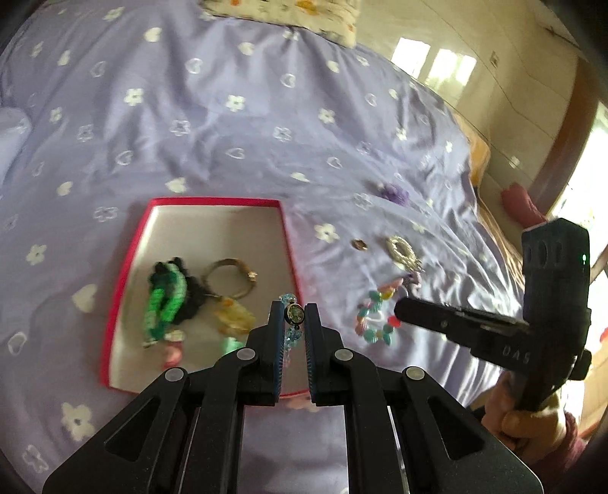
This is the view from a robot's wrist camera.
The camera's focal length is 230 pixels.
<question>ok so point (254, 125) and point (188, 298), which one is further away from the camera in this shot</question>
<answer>point (254, 125)</answer>
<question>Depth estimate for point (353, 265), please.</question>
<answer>35.2cm</answer>
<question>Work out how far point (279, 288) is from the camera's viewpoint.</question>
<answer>28.7cm</answer>
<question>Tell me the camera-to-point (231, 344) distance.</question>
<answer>20.9cm</answer>
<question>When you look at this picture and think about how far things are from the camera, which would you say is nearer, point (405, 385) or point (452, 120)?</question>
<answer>point (405, 385)</answer>
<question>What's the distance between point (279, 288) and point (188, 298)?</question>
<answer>11.1cm</answer>
